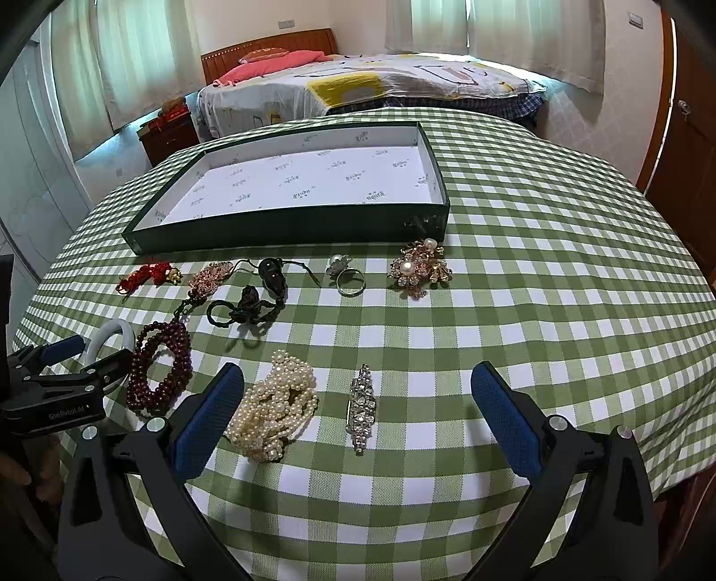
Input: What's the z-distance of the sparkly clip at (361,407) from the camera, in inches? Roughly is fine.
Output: 5
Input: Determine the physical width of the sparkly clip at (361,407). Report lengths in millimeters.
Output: 14
